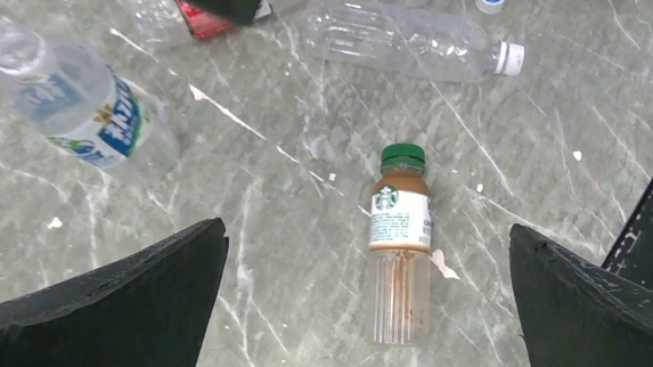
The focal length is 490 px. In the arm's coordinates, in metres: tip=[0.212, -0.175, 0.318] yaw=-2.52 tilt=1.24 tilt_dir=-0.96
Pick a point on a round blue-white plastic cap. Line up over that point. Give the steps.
Round blue-white plastic cap: pixel (489, 1)
Spot straight below the gripper: (369, 311)
Gap right in the picture ≈ 0.124 m
Gap up in the picture ≈ 0.326 m
Picture right, in the arm's axes = (cos(yaw), sin(yaw)) = (cos(-2.52), sin(-2.52)) = (-0.813, -0.582)
Picture up, in the arm's axes = (-sin(yaw), cos(yaw)) = (0.582, -0.813)
Move = gap right × picture right + gap up × picture up = 0.124 × (-0.813, -0.582) + 0.326 × (0.582, -0.813) = (0.089, -0.337) m
Target = tip + move = (0.212, -0.175) + (0.089, -0.337) = (0.301, -0.512) m
Length of the move = √(0.089² + (-0.337)²) = 0.349 m
Lined up to begin with (within 0.02 m)? 0.349 ≥ 0.02, so no
